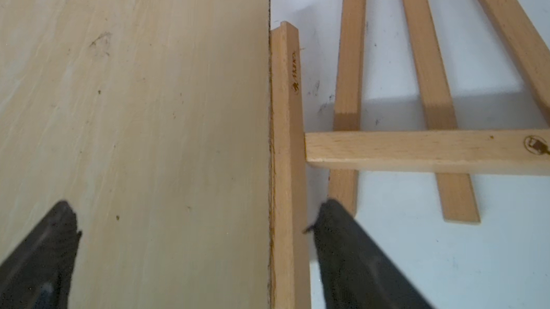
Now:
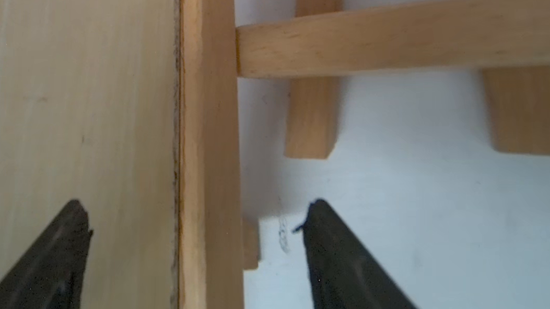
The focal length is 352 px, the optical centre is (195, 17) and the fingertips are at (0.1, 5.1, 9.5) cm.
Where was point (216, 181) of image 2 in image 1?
[296, 215]
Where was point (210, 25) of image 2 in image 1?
[292, 128]
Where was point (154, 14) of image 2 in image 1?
[259, 117]
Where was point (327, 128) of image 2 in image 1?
[352, 201]
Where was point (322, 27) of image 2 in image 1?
[353, 138]
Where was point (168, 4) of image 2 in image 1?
[266, 113]
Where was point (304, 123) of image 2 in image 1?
[339, 196]
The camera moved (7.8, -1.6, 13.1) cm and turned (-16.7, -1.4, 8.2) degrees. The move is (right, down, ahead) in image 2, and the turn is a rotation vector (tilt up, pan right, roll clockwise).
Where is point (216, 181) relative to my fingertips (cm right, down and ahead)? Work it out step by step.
Same point in image 1: (296, 215)
Lens distortion: small, but non-square pixels can throw off triangulation
Depth ≈ 12.8 cm
Right of the camera ≈ 0.8 cm
Down from the camera ≈ 5.6 cm
From the fingertips = (right, down, depth) - fingertips = (0.8, 5.6, 12.8) - (0.1, 5.1, 9.5) = (0.7, 0.5, 3.3) cm
Between the fingers? no
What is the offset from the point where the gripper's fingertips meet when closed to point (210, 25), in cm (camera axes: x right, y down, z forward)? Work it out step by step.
Same point in image 1: (292, 128)
Lens distortion: small
Corrected for the turn = (292, 128) rotated by (16.7, 1.4, -8.2) degrees = (304, 8)
Parallax in x = 304 - 210 = 94 px
Pixels from centre = 304 - 195 = 109 px
Depth = (focal length * move right - pixels from centre * move ahead) / parallax = (352 * 7.8 - 109 * 13.1) / 94 = (2745.6 - 1427.9) / 94 = 1317.7 / 94 = 14.0 cm
Right of the camera = (x - centre x) * depth / focal length = (210 - 195) * 14.0 / 352 = 0.6 cm
Down from the camera = (y - centre y) * depth / focal length = (25 - 17) * 14.0 / 352 = 0.3 cm
From the fingertips = (right, down, depth) - fingertips = (0.6, 0.3, 14.0) - (0.1, 5.1, 9.5) = (0.5, -4.8, 4.5) cm
Between the fingers? no
